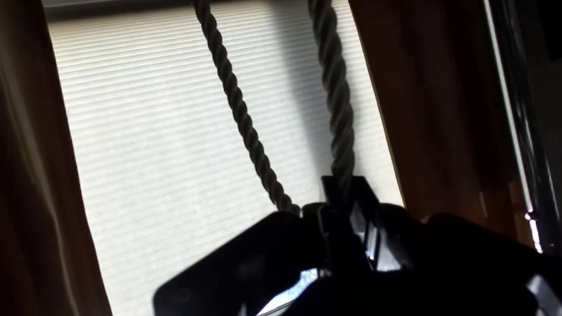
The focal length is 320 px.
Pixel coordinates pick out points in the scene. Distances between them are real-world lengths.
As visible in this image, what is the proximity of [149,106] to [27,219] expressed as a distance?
39.4 centimetres

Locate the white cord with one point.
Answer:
[335, 79]

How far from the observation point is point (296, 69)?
105.1cm

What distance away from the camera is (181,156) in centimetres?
93.4

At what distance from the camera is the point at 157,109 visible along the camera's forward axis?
36.12 inches

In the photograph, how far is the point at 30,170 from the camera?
69.0 centimetres

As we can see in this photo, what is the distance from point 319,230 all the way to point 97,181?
2.978 ft

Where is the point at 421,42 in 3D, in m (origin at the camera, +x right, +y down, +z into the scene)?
(0.408, -0.347, 0.955)

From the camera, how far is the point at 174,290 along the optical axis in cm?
8.5

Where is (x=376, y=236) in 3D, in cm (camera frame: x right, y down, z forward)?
(3.6, 3.0, 12.5)

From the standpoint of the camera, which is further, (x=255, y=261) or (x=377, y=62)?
(x=377, y=62)

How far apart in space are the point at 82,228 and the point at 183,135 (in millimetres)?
346

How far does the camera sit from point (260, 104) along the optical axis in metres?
1.011

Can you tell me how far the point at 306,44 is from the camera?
1.064 meters

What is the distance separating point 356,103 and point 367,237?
101.5 cm

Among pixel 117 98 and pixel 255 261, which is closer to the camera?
pixel 255 261

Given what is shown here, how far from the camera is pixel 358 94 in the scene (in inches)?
43.39
